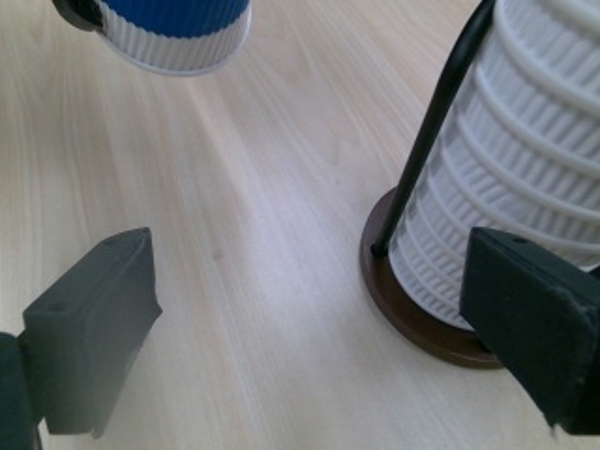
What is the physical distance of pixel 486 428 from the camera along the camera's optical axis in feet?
0.598

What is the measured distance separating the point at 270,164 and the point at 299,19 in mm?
158

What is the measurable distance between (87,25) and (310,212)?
0.141 metres

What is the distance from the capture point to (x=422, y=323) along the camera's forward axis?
0.193 meters

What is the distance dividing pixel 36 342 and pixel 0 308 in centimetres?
17.3

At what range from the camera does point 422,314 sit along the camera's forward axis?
19.5cm

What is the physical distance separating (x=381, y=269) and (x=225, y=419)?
0.101m

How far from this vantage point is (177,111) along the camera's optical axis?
0.899ft

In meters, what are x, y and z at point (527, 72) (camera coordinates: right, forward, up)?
(0.056, 0.105, 0.038)

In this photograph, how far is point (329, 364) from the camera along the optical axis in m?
0.192

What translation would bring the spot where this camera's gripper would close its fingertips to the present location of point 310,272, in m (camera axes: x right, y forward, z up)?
(0.004, 0.103, -0.019)

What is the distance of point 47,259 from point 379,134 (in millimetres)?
212

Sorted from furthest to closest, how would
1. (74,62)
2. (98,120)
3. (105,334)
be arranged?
(74,62)
(98,120)
(105,334)

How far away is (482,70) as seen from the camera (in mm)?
121

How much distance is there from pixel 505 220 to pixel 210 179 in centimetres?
16.5

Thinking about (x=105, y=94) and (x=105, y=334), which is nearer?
(x=105, y=334)

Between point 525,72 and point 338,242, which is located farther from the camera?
point 338,242

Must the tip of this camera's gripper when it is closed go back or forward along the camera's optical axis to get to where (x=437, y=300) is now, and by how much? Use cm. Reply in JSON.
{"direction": "forward", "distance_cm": 7.1}

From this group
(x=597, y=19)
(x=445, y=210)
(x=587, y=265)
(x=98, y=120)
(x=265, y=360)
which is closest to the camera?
(x=597, y=19)

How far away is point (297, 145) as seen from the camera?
0.262 metres

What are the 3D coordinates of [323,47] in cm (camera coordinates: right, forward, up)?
(1.8, 31.8, 13.8)

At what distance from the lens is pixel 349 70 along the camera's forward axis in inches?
12.00

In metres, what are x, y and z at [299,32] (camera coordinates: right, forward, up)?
(-0.001, 0.327, 0.154)

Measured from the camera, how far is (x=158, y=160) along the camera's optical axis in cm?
24.9

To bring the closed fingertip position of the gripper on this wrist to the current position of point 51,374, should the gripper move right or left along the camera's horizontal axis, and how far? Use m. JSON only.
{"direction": "left", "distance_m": 0.041}

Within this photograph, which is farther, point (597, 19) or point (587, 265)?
point (587, 265)

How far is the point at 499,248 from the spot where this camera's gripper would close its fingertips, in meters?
0.048
